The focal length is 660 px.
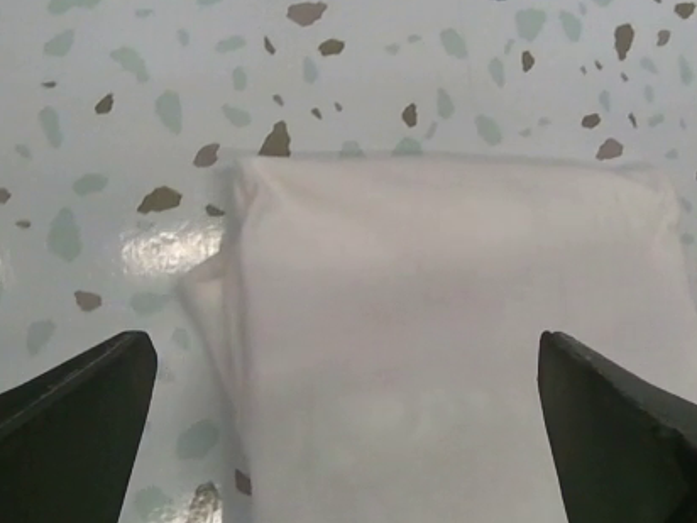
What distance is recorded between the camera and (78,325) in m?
0.281

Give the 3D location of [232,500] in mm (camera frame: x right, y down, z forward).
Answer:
(-51, 105, 296)

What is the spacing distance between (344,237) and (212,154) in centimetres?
7.3

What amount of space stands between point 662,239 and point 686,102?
0.299 ft

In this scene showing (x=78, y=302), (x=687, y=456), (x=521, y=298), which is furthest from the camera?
(x=521, y=298)

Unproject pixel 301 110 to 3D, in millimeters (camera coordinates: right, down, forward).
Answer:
(-22, -73, 318)

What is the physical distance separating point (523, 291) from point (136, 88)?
0.217 m

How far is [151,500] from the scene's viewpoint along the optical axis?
28.5cm

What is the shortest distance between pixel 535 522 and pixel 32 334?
259 mm

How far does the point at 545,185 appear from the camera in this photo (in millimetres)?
361

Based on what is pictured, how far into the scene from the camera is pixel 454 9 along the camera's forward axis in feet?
1.146

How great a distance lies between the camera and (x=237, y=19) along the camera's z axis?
1.019ft

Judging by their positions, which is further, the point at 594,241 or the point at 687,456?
the point at 594,241

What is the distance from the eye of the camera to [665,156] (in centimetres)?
39.0

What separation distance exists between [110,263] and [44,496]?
0.642ft

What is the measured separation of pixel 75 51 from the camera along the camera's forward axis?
28.7cm

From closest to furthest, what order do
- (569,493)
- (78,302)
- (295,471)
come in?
(569,493), (78,302), (295,471)

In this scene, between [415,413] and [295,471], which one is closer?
[295,471]

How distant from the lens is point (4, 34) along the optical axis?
0.912 ft

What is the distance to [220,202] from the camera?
0.994 feet

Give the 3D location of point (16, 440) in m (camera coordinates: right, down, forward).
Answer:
(-0.046, 0.025, 0.093)

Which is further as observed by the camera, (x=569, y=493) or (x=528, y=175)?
(x=528, y=175)

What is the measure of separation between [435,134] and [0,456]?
0.282m
